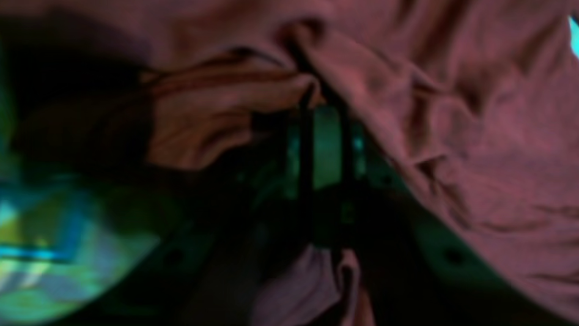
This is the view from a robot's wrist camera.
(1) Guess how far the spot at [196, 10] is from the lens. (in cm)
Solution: ~10.1 cm
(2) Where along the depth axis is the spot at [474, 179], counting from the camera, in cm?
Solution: ~14.4 cm
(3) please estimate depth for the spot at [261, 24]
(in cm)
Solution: ~10.5 cm
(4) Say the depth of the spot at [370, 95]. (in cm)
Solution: ~12.0 cm
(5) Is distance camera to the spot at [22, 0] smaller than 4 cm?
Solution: No
